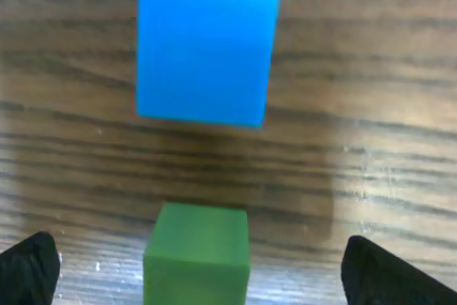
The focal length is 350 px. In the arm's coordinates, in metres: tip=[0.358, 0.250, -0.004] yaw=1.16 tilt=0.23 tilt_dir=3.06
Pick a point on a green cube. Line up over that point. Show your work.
Green cube: at (197, 262)
Where the gripper would land: (198, 252)
Offset right in the picture: about 0.002 m
Offset up in the picture: about 0.006 m, ignoring height (the point only appears below the landing spot because of the viewpoint)
Picture right, in the arm's axes = (cos(yaw), sin(yaw)) = (cos(1.16), sin(1.16)) = (0.399, 0.917)
Picture up, in the arm's axes = (-sin(yaw), cos(yaw)) = (-0.917, 0.399)
Move = offset right * picture right + offset up * picture up = 0.002 * (0.399, 0.917) + 0.006 * (-0.917, 0.399) = (-0.005, 0.004) m
Goal = tip + move = (0.358, 0.250) + (-0.005, 0.004) = (0.353, 0.254) m
Length of the move = sqrt((-0.005)^2 + 0.004^2) = 0.006 m
Lined up before the move (within 0.02 m)? 0.006 < 0.02, so yes
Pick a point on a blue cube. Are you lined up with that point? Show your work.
Blue cube: at (204, 50)
Where the gripper would land: (198, 252)
Offset right in the picture: about 0.002 m
Offset up in the picture: about 0.055 m
Picture right, in the arm's axes = (cos(yaw), sin(yaw)) = (cos(1.16), sin(1.16)) = (0.399, 0.917)
Picture up, in the arm's axes = (-sin(yaw), cos(yaw)) = (-0.917, 0.399)
Move = offset right * picture right + offset up * picture up = 0.002 * (0.399, 0.917) + 0.055 * (-0.917, 0.399) = (-0.050, 0.024) m
Goal = tip + move = (0.358, 0.250) + (-0.050, 0.024) = (0.308, 0.274) m
Length of the move = sqrt((-0.050)^2 + 0.024^2) = 0.055 m
Lined up (within 0.02 m)? 0.055 >= 0.02, so no
